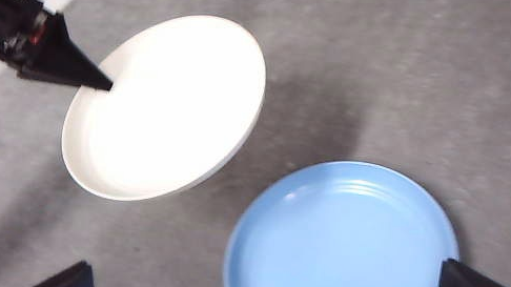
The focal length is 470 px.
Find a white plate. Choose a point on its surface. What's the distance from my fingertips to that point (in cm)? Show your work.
Where the fingertips would meet: at (269, 275), depth ≈ 12.3 cm
White plate: at (144, 139), depth ≈ 43.5 cm
Ahead = object depth − fingertip depth = 43.5 − 12.3 = 31.2 cm
Right of the fingertips ≈ -11.3 cm
Down from the fingertips ≈ -5.0 cm
Total distance = √(ahead² + right² + down²) = √(31.2² + (-11.3)² + (-5.0)²) = 33.6 cm
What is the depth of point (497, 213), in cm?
41.4
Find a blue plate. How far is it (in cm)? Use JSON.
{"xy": [335, 254], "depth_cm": 43.2}
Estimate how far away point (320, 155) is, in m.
0.508
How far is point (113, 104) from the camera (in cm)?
46.3
